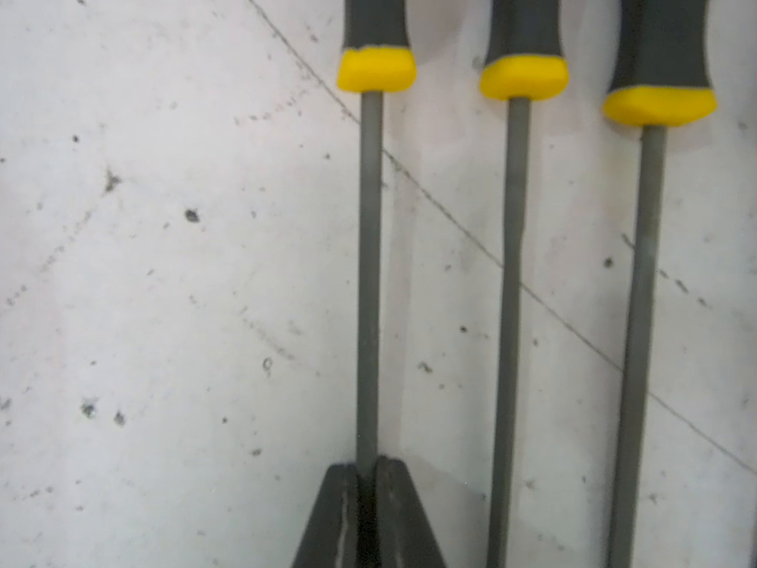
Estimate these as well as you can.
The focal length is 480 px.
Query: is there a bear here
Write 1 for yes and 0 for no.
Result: 0
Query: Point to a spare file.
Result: (x=368, y=277)
